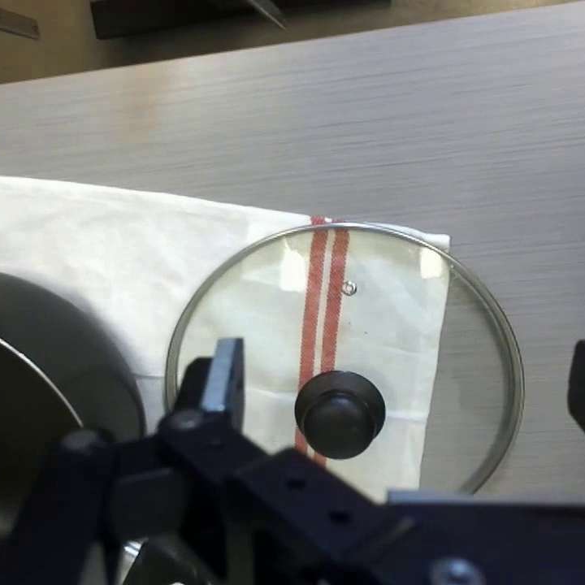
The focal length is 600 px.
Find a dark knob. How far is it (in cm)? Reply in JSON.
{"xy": [340, 405], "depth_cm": 36.9}
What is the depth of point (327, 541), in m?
0.08
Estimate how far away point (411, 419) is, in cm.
42.4
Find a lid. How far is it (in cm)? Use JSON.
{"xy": [383, 366], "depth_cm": 41.6}
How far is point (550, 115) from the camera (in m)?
0.36
